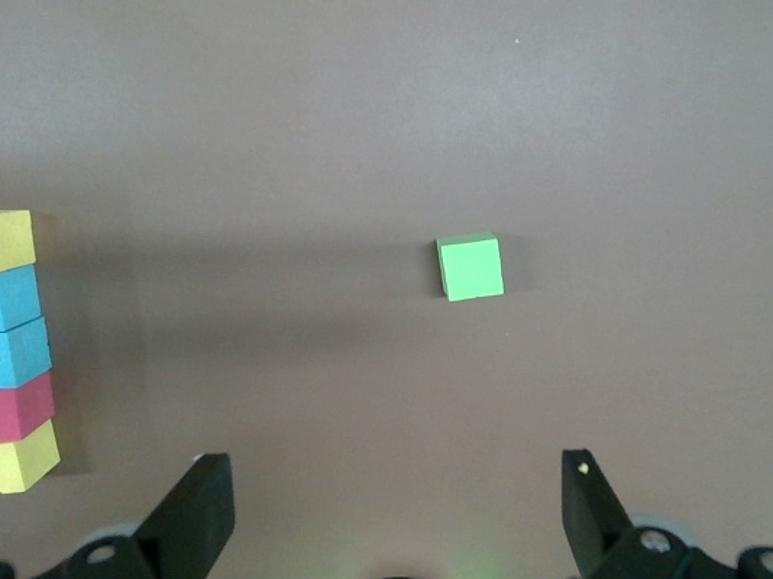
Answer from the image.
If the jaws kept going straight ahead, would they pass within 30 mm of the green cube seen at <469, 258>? nope
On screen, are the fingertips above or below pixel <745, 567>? above
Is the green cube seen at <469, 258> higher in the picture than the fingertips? yep
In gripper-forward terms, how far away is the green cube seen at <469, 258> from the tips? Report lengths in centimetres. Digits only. 41.7
